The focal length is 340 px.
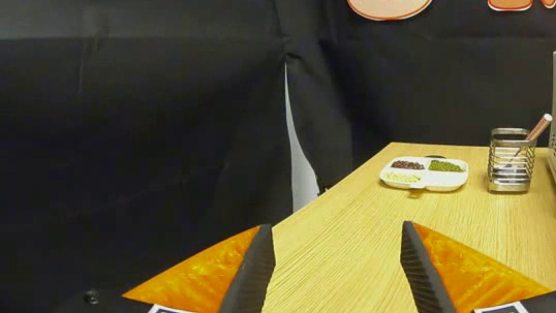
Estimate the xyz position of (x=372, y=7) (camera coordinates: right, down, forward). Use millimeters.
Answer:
(260, -468, 808)

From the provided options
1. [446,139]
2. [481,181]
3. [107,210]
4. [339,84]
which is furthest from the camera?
[339,84]

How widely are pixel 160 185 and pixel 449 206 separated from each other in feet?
1.886

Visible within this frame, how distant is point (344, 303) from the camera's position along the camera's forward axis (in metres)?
0.276

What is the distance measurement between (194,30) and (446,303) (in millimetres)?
782

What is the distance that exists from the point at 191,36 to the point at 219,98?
186 millimetres

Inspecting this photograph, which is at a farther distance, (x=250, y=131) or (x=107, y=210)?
(x=250, y=131)

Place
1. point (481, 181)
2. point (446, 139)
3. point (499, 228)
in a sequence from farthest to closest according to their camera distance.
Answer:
point (446, 139)
point (481, 181)
point (499, 228)

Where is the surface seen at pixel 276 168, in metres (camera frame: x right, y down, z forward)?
(-0.006, 0.044, 1.009)

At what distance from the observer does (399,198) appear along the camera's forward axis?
504 mm

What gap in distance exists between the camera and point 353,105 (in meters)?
1.012

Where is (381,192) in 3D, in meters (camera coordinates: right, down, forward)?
(0.170, 0.074, 0.534)

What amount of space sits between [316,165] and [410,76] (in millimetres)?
457

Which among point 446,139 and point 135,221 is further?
point 446,139

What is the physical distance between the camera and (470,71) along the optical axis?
2.401ft

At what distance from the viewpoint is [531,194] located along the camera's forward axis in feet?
1.398

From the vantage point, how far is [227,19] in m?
0.791

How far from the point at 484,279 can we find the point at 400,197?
43.5 cm

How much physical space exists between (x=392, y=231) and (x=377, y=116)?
0.621 m

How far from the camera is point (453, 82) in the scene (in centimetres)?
77.3

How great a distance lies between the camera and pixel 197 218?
2.623ft

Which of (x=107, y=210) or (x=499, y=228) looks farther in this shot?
(x=107, y=210)

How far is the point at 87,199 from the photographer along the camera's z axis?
584mm
